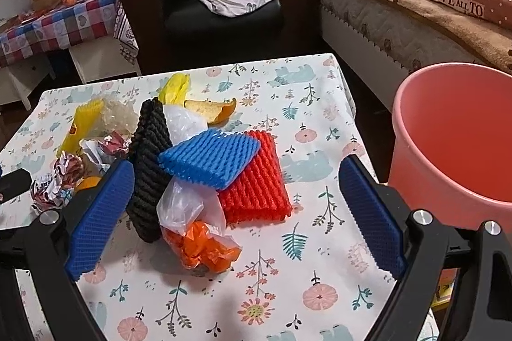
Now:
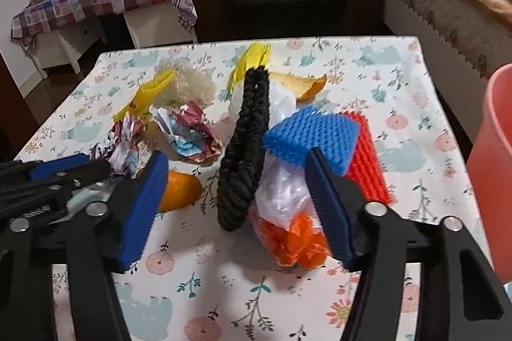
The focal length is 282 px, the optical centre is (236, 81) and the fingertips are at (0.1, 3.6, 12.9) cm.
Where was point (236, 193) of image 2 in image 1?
[139, 207]
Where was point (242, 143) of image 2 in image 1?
[135, 165]
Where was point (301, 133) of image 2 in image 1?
[193, 153]
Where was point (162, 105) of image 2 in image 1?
[93, 137]
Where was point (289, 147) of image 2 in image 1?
[178, 165]
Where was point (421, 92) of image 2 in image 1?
[332, 105]
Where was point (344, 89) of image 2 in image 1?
[257, 110]
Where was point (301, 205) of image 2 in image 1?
[195, 214]
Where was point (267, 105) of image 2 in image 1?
[159, 131]
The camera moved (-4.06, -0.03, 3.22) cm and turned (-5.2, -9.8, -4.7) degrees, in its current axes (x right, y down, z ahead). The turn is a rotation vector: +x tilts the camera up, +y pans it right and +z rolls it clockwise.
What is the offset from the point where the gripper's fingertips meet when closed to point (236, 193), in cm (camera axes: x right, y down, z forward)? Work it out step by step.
Match in image 1: (139, 207)
Lens distortion: too large to triangulate
Depth by eye ~ 14.5 cm
Right of the camera ~ 0.0 cm
Down from the camera ~ 6.0 cm
Offset = (right, down, depth) - fingertips = (0.0, 6.0, 14.5) - (0.1, 3.6, 12.9) = (-0.1, 2.4, 1.6) cm
Between the fingers? no
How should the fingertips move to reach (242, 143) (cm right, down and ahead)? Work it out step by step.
Match in image 1: (135, 165)
Lens distortion: too large to triangulate
Depth by eye ~ 14.3 cm
Right of the camera = (x - centre x) * depth / focal length = (242 - 236) * 14.3 / 282 = 0.3 cm
Down from the camera = (y - centre y) * depth / focal length = (143 - 81) * 14.3 / 282 = 3.1 cm
Offset = (right, down, depth) - fingertips = (0.3, 3.1, 14.3) - (0.1, 3.6, 12.9) = (0.2, -0.5, 1.4) cm
Between the fingers? maybe
